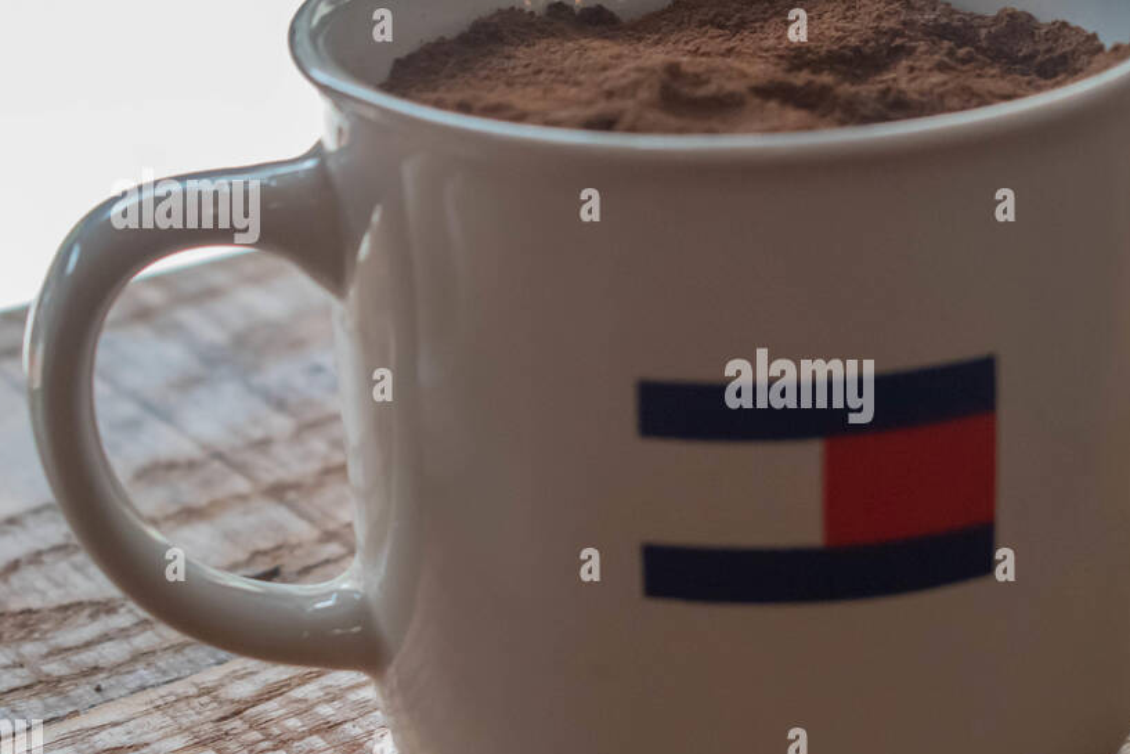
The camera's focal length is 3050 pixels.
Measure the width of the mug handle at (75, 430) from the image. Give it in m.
0.036 m
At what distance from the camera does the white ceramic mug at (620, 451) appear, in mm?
305 mm
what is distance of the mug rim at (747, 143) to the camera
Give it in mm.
294 mm
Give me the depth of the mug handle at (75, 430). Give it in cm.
32.5 cm
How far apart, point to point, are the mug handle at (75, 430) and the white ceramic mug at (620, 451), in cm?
6.2 cm
